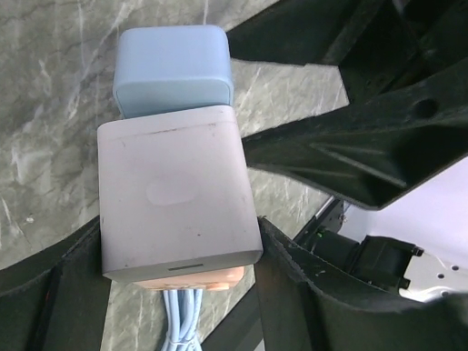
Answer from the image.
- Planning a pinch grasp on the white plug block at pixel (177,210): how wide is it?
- 5.1 centimetres
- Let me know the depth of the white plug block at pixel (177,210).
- 11.6 centimetres
